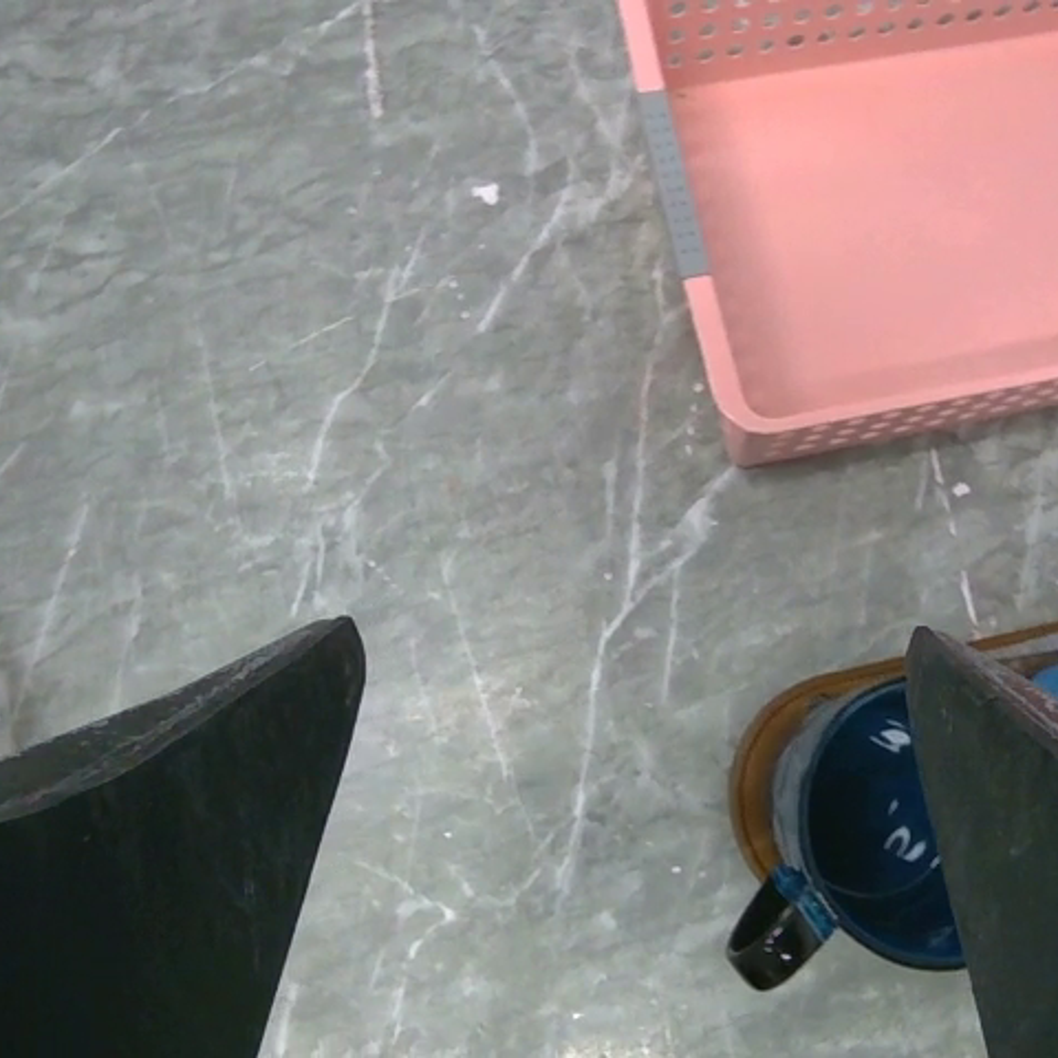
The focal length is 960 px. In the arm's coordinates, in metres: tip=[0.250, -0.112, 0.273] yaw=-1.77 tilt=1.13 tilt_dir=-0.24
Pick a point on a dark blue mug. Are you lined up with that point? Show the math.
Dark blue mug: at (856, 880)
Spot straight below the gripper: (599, 721)
Gap right in the image ≈ 0.090 m
Gap up in the image ≈ -0.056 m
Image right, in the arm's axes = (cos(yaw), sin(yaw)) = (cos(-1.77), sin(-1.77)) = (-0.198, -0.980)
Image up, in the arm's axes = (-sin(yaw), cos(yaw)) = (0.980, -0.198)
Move = gap right × image right + gap up × image up = 0.090 × (-0.198, -0.980) + (-0.056) × (0.980, -0.198) = (-0.073, -0.077) m
Target = tip + move = (0.250, -0.112) + (-0.073, -0.077) = (0.177, -0.189) m
Length of the move = √((-0.073)² + (-0.077)²) = 0.106 m
Lined up (within 0.02 m)? 0.106 ≥ 0.02, so no
